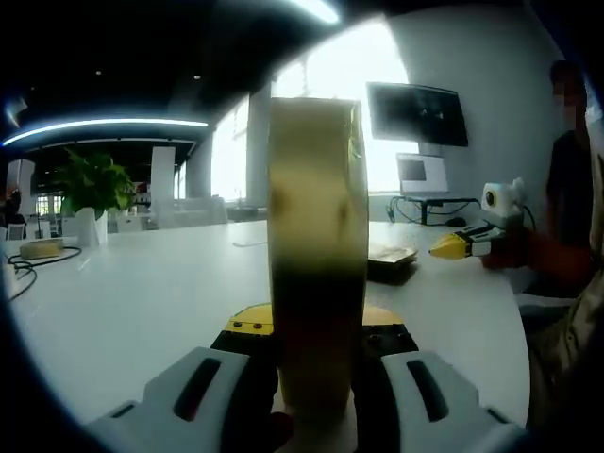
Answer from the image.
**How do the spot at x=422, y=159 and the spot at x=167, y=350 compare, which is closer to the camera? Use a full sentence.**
Measured from the camera, the closer of the spot at x=422, y=159 and the spot at x=167, y=350 is the spot at x=167, y=350.

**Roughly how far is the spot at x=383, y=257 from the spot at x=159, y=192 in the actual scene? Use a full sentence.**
The estimated distance from the spot at x=159, y=192 to the spot at x=383, y=257 is 531.2 centimeters.

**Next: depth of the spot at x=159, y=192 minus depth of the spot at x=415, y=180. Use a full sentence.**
Behind the spot at x=415, y=180, at a greater camera distance, sits the spot at x=159, y=192, by 296.8 centimeters.

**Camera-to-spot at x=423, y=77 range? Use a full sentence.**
The camera is separated from the spot at x=423, y=77 by 106.3 centimeters.

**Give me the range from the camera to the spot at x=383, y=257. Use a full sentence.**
The spot at x=383, y=257 lies at roughly 29.0 centimeters from the camera.

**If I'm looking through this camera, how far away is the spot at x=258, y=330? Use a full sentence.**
From the viewpoint of this photo, the spot at x=258, y=330 is 8.1 centimeters away.

